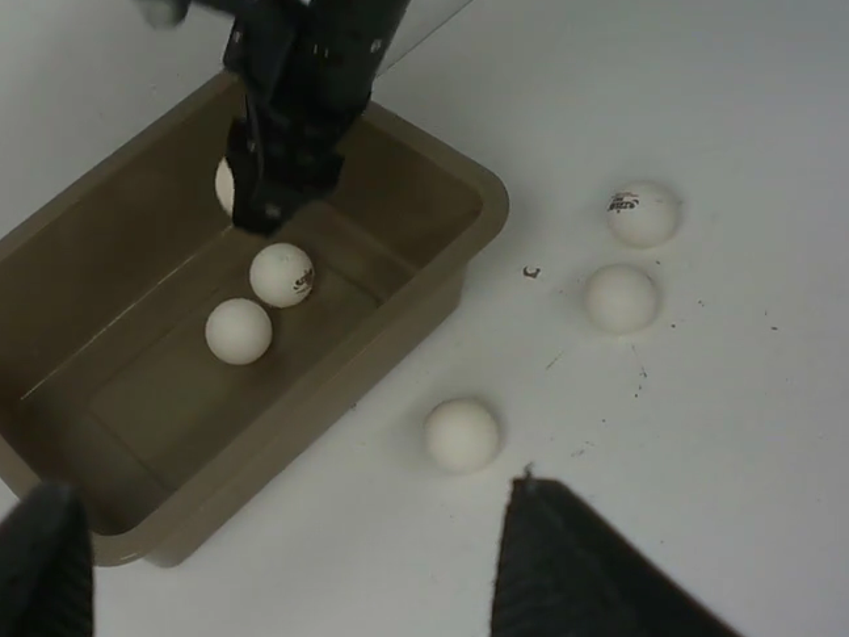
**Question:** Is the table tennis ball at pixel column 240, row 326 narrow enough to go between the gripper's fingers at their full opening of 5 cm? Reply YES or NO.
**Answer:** YES.

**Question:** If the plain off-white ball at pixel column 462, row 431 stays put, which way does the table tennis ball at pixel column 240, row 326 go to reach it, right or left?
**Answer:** Right.

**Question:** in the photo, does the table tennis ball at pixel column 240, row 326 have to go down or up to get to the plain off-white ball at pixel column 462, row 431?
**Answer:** Down.

